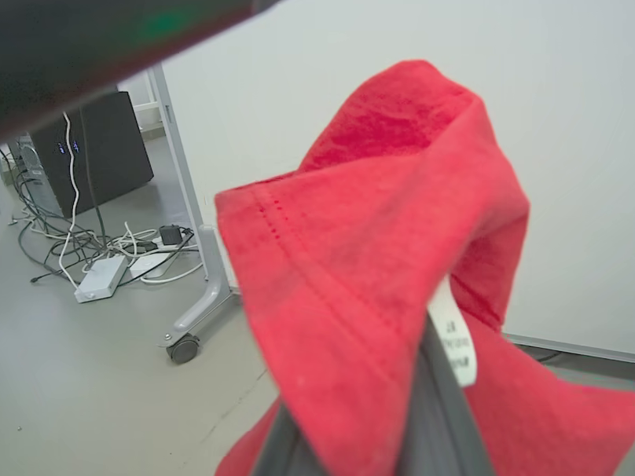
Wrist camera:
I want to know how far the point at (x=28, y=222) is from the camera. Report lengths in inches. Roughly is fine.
72 inches or so.
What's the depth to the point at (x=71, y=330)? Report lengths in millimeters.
The point at (x=71, y=330) sits about 1072 millimeters away.
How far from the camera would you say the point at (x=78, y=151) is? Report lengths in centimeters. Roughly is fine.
176 centimeters.
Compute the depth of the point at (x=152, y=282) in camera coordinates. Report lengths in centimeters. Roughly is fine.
Maybe 124 centimeters.
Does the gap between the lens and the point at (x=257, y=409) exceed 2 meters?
no
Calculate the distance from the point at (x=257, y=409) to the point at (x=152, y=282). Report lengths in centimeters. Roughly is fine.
Somewhere around 65 centimeters.
